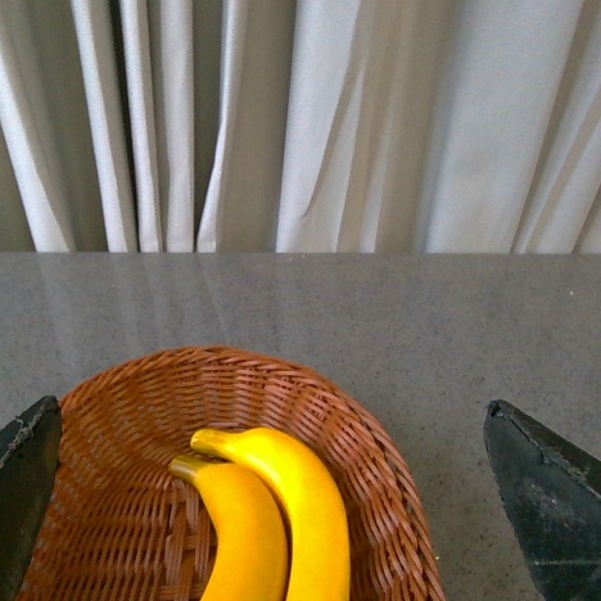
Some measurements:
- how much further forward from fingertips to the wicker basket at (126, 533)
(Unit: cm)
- about 12.4 centimetres
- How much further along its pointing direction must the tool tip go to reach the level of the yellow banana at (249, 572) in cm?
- about 7.4 centimetres
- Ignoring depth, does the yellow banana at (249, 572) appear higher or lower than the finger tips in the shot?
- lower
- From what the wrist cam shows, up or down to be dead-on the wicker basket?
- down
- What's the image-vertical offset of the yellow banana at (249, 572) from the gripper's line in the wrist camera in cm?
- 17.4 centimetres down
